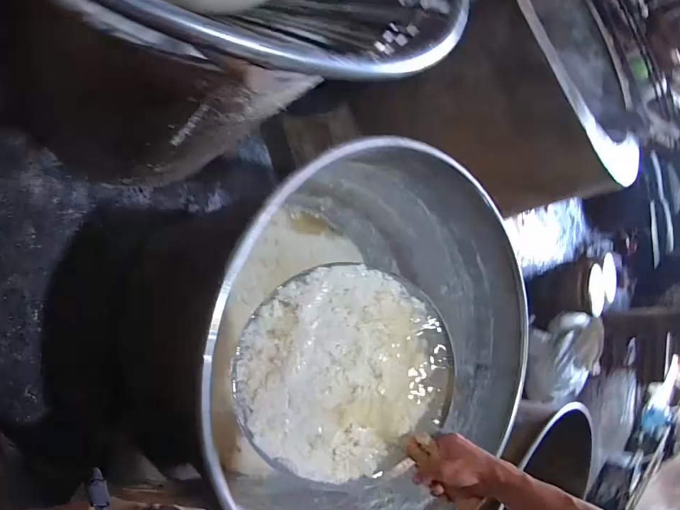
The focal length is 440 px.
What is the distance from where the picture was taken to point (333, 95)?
1438mm

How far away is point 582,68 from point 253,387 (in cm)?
144.6

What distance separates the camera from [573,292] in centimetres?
254.1

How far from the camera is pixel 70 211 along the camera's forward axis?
3.475ft

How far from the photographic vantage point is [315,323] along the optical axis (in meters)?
0.540

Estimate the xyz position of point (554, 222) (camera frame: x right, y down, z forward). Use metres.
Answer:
(1.488, -0.226, 2.765)

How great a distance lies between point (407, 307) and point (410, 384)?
0.102 metres

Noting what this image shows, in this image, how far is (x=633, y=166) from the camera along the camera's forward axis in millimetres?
1493

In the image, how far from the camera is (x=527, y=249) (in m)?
2.520

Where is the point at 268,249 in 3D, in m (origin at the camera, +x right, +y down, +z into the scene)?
(-0.183, -0.013, 1.117)

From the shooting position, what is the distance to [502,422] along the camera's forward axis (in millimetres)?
912

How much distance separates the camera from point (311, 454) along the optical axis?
0.508 metres

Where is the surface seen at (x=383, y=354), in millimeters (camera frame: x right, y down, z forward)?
(58, 123, 549)

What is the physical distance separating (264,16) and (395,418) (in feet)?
2.225

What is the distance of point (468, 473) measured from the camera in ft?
1.518
